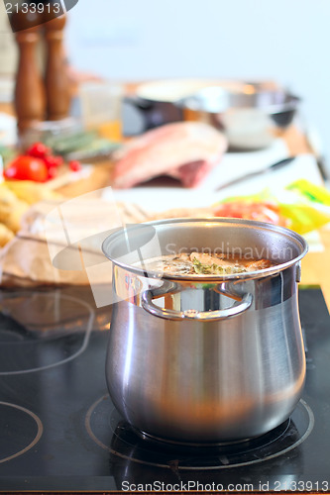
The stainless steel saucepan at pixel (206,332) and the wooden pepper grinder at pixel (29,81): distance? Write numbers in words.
Three feet
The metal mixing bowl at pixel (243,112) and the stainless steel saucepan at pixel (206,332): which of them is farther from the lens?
The metal mixing bowl
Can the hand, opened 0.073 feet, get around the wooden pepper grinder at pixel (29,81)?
Nope
